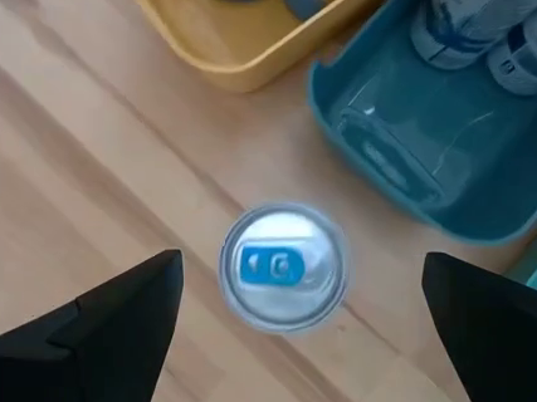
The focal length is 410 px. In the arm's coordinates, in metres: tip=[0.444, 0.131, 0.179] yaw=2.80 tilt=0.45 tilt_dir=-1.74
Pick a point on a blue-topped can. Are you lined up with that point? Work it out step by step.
Blue-topped can: at (282, 266)
Where the gripper would land: (304, 251)
Gap right in the picture ~ -0.008 m
Gap up in the picture ~ -0.006 m
Picture right, in the arm's axes = (cos(yaw), sin(yaw)) = (cos(2.80), sin(2.80)) = (-0.942, 0.335)
Picture up, in the arm's axes = (-sin(yaw), cos(yaw)) = (-0.335, -0.942)
Move = gap right * picture right + gap up * picture up = -0.008 * (-0.942, 0.335) + (-0.006) * (-0.335, -0.942) = (0.010, 0.003) m
New position = tip + move = (0.444, 0.131) + (0.010, 0.003) = (0.454, 0.134) m
Length of the move = sqrt(0.010**2 + 0.003**2) = 0.010 m
Lined up (within 0.02 m)? 0.010 < 0.02, so yes
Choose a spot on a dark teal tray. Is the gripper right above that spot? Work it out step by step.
Dark teal tray: at (454, 153)
Where the gripper would land: (304, 251)
Gap right in the picture ~ 0.108 m
Gap up in the picture ~ 0.063 m
Picture right, in the arm's axes = (cos(yaw), sin(yaw)) = (cos(2.80), sin(2.80)) = (-0.942, 0.335)
Picture up, in the arm's axes = (-sin(yaw), cos(yaw)) = (-0.335, -0.942)
Move = gap right * picture right + gap up * picture up = 0.108 * (-0.942, 0.335) + 0.063 * (-0.335, -0.942) = (-0.123, -0.023) m
New position = tip + move = (0.444, 0.131) + (-0.123, -0.023) = (0.321, 0.108) m
Length of the move = sqrt((-0.123)**2 + (-0.023)**2) = 0.125 m
Lined up (within 0.02 m)? 0.125 >= 0.02, so no
